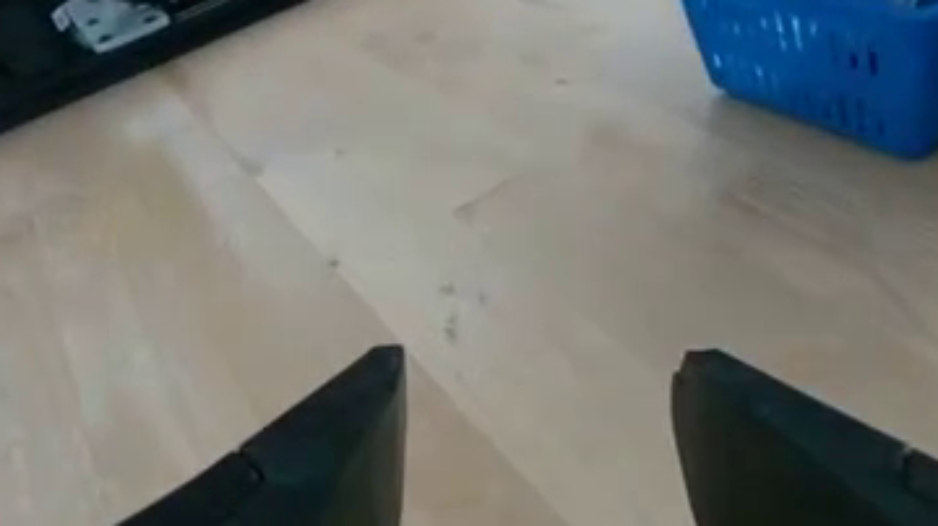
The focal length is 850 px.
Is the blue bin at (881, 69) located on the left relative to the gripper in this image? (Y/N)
N
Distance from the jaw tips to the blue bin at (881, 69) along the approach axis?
Roughly 14.8 centimeters ahead of the tips.
